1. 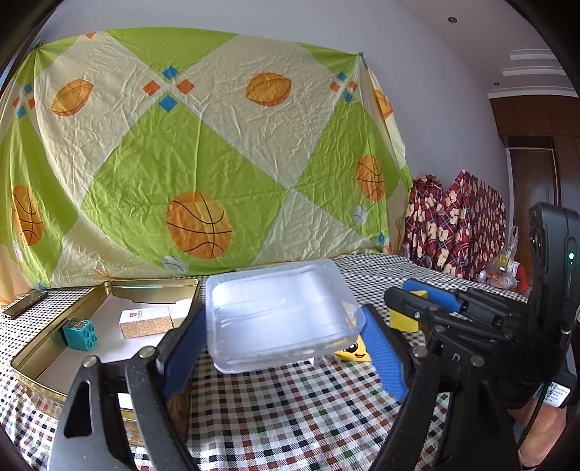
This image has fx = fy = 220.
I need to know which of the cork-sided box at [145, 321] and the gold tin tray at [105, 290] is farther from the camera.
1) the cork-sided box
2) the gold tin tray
2
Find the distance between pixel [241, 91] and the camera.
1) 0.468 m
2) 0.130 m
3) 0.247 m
1
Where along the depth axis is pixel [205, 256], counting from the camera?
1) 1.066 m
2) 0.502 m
2
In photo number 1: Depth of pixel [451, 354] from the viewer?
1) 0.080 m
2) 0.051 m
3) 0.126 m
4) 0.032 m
1
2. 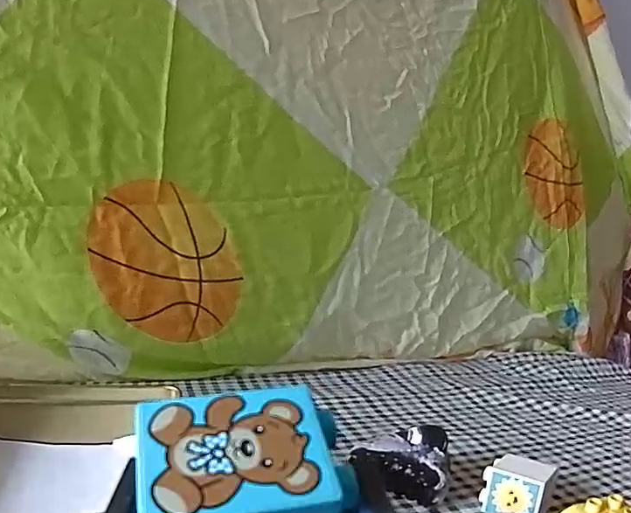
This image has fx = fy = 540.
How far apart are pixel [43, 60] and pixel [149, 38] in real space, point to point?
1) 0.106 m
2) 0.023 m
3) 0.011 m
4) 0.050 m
1
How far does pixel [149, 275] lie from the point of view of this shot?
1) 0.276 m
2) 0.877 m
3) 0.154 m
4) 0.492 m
4
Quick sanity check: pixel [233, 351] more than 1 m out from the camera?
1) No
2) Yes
1
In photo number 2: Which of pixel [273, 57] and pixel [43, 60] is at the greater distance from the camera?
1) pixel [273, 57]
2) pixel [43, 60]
1
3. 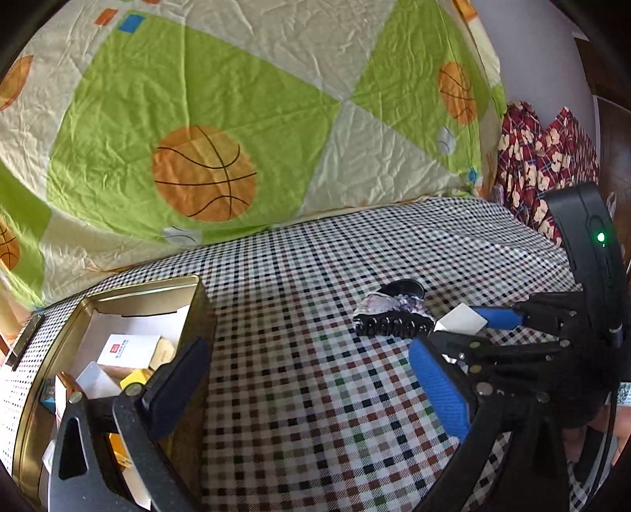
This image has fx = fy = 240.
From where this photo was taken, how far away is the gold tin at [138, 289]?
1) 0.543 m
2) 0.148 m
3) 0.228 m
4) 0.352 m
3
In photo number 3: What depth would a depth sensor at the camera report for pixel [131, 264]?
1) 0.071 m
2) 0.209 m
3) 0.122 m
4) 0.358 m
4
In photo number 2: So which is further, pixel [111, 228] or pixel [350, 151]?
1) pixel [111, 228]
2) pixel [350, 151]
2
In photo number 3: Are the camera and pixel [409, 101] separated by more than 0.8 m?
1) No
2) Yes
1
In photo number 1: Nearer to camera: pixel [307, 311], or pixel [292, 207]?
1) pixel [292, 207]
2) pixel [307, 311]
2
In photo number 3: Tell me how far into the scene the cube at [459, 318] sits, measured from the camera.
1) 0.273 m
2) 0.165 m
2
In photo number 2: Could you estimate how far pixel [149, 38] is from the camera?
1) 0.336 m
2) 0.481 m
2
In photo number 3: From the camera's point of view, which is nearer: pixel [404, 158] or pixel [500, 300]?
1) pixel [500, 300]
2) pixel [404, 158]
1
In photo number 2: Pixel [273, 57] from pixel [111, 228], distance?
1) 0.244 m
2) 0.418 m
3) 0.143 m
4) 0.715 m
1
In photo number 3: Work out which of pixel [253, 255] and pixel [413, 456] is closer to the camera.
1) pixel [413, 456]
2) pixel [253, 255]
1
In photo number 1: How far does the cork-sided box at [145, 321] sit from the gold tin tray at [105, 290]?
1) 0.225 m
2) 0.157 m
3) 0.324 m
2
